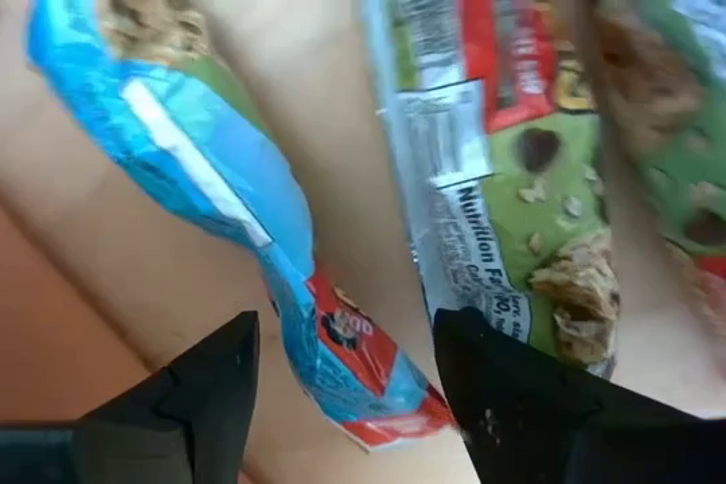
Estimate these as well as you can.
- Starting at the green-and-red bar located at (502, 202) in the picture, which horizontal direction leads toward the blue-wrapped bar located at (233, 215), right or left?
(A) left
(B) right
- A
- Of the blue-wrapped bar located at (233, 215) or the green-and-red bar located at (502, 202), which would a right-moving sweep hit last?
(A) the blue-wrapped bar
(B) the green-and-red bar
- B
